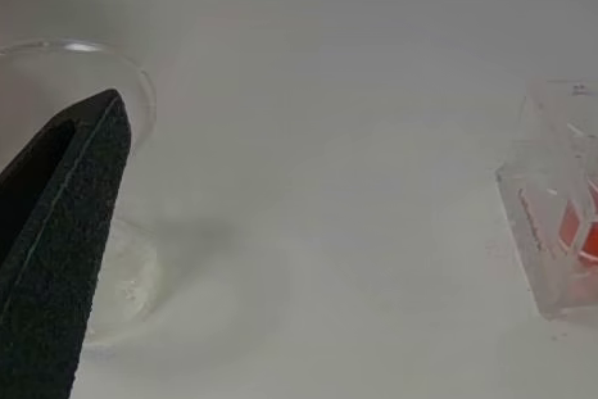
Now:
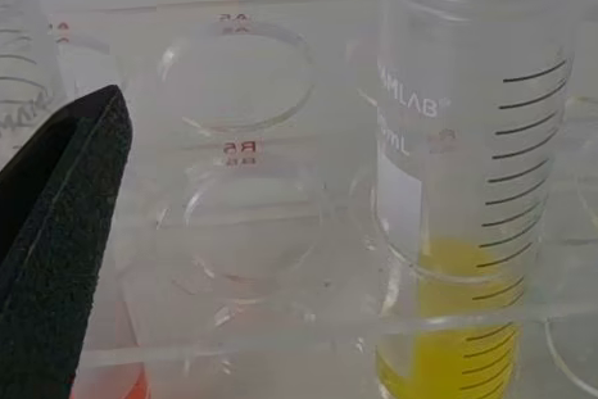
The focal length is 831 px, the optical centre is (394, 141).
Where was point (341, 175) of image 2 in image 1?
out of view
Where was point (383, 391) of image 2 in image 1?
out of view
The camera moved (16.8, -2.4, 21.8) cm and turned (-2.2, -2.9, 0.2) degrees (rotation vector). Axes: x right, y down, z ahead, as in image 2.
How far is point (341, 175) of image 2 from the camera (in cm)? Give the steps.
In image 1: out of view, so can't triangulate
Depth by eye: about 23.8 cm
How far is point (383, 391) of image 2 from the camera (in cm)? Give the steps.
In image 1: out of view, so can't triangulate
Depth by eye: about 19.6 cm
